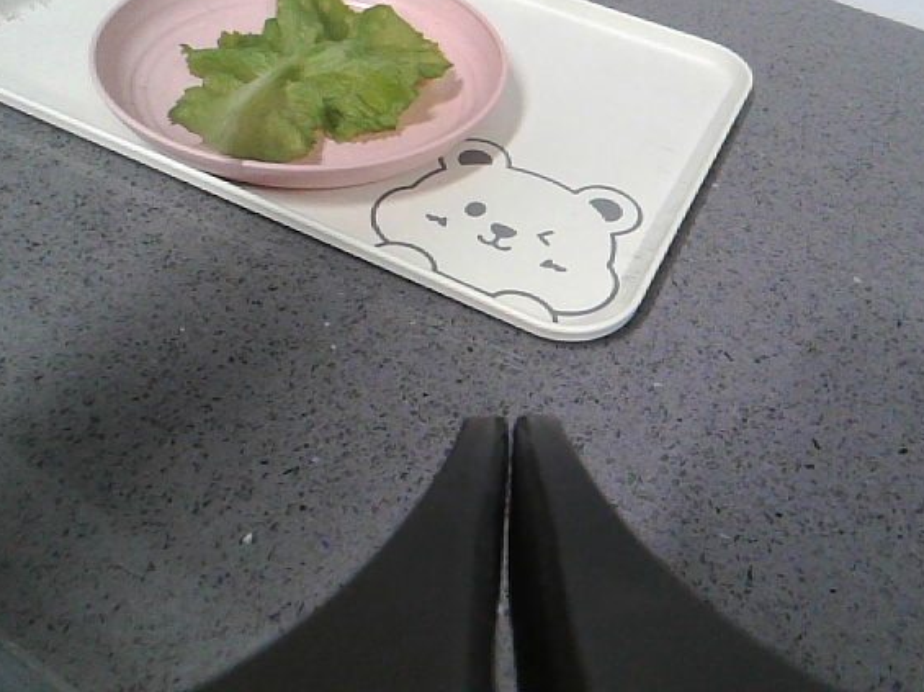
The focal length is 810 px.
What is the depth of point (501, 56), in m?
0.43
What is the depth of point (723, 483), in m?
0.30
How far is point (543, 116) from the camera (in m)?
0.45
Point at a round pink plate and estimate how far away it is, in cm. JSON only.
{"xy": [198, 4], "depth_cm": 45.5}
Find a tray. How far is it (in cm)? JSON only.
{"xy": [563, 202], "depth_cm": 39.8}
